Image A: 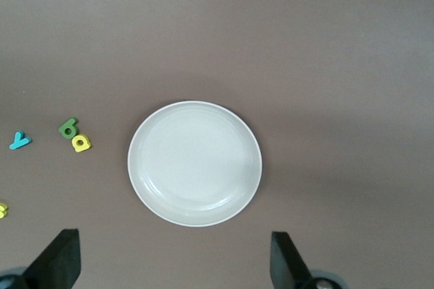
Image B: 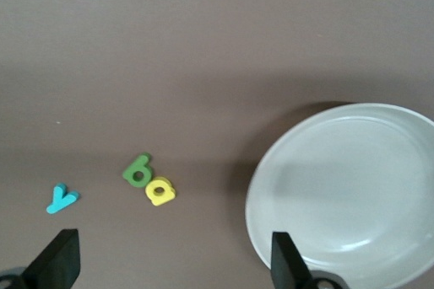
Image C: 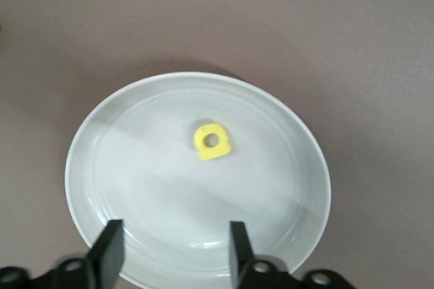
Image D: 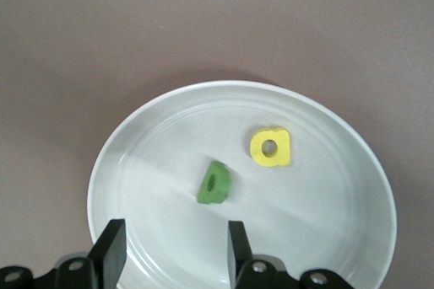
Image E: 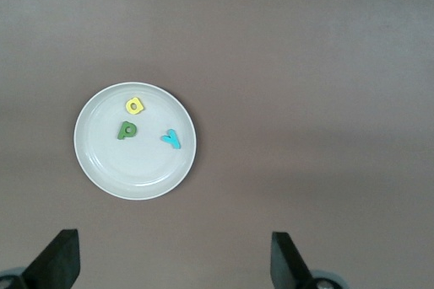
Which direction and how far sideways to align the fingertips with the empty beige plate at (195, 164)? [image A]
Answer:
Best guess: 0.7 cm right.
